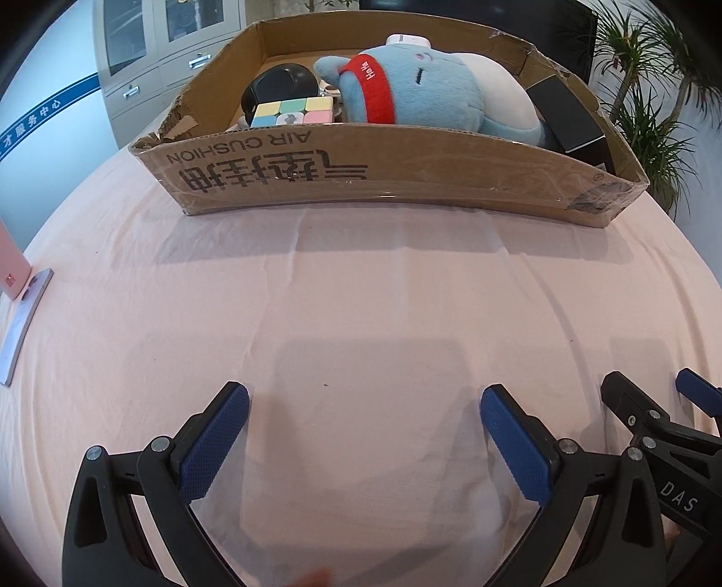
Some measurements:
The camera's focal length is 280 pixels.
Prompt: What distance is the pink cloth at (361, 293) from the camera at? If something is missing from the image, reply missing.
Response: 4.6 inches or so.

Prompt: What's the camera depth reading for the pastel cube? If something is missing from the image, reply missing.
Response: Maybe 5.1 inches.

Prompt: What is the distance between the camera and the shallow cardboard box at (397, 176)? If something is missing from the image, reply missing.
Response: Looks like 5.3 inches.

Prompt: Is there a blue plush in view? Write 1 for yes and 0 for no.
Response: 1

